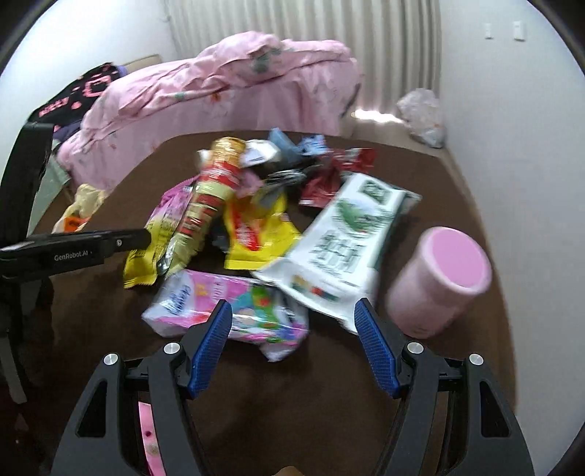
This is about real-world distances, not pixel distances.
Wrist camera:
Operator: dist pixel 238,313 to pixel 410,281? Roughly is fine.
Robot: 114 millimetres.
Operator: Could you estimate how far pixel 381,103 is from the camera? Roughly is fine.
Robot: 1666 millimetres.
Operator: What distance is pixel 410,281 from the camera at? Roughly is fine.
Robot: 124 millimetres.
Operator: Check whether the distance from the camera to pixel 144,122 exceeds 300 millimetres.
Robot: Yes.
Operator: Between pixel 317,242 and pixel 144,122, how far is it? Roughly is fine.
Robot: 693 millimetres.
Operator: which is deeper pixel 238,313 or pixel 236,158
Robot: Pixel 236,158.
Operator: depth of pixel 216,241 relative to pixel 317,242, how much more
Roughly is fine.
Robot: 24 millimetres.
